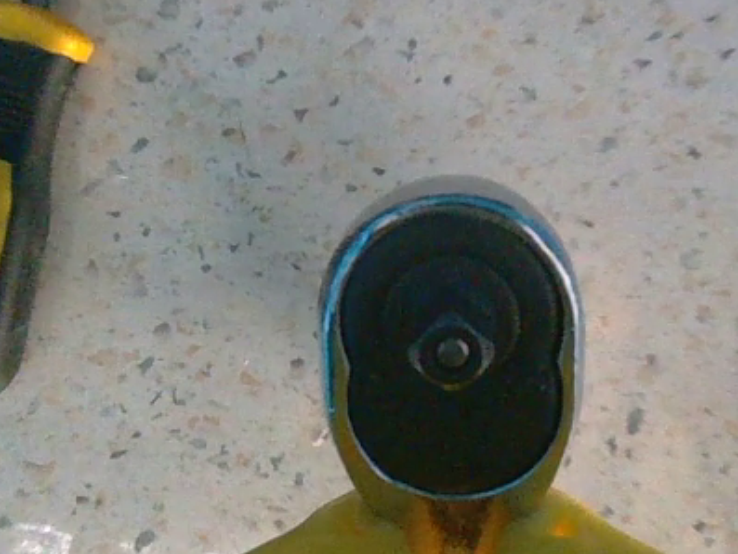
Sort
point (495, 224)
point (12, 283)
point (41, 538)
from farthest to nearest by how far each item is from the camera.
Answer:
point (41, 538)
point (12, 283)
point (495, 224)

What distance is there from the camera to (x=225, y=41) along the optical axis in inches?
4.74

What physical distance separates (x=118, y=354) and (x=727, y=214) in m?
0.11

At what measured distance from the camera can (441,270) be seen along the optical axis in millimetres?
78

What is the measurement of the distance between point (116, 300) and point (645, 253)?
0.10m

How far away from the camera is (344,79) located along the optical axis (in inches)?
4.84

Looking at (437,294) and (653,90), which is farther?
(653,90)

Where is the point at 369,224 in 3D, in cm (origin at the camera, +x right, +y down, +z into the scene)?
(0.0, -0.6, 7.8)

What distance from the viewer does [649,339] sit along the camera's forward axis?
13.6 cm

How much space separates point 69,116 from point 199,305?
0.121ft

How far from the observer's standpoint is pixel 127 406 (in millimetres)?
130

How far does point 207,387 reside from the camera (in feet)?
0.43

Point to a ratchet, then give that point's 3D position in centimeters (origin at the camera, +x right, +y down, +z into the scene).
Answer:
(448, 363), at (0.9, 0.9, 7.7)

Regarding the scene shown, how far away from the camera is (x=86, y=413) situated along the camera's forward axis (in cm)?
13.0

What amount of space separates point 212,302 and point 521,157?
0.06 m

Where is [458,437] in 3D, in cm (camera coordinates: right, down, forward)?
(1.0, 1.8, 7.9)

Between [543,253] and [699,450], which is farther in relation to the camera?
[699,450]

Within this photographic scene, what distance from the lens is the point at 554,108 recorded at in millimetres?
126
